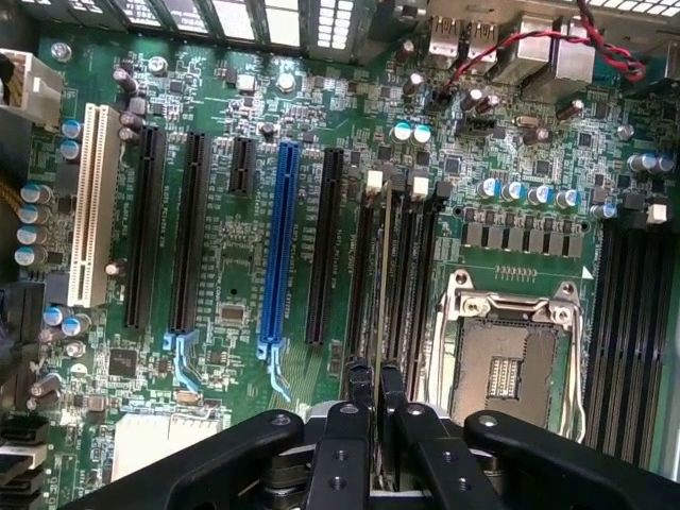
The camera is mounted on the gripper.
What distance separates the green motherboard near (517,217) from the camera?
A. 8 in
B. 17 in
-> A
